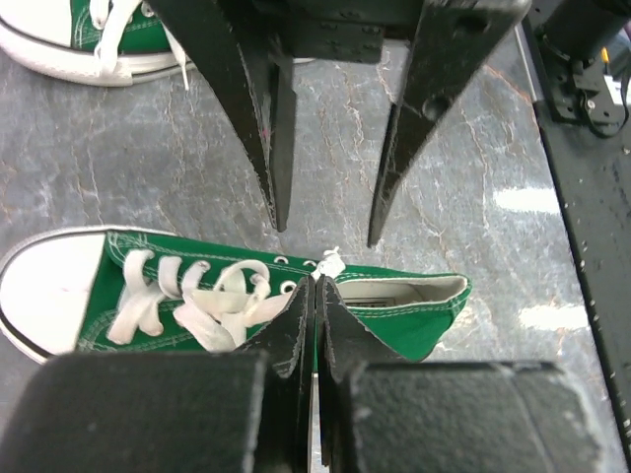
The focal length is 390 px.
From where the camera stands, is the spot at pixel (359, 331) or the spot at pixel (333, 16) closer?
spot at pixel (359, 331)
Would you say the spot at pixel (304, 44) sits under 7.6 cm away from the camera? (Y/N)
N
Measure the spot at pixel (6, 138) to the spot at pixel (304, 44), straight line. Report lengths in cm. No need to be exact.
25
If I drew a straight line from the spot at pixel (333, 16) to the spot at pixel (267, 124), how long would it be (cm)? No need to be exact.
4
The spot at pixel (88, 106) closer than 40 cm to the lens? (Y/N)
Y
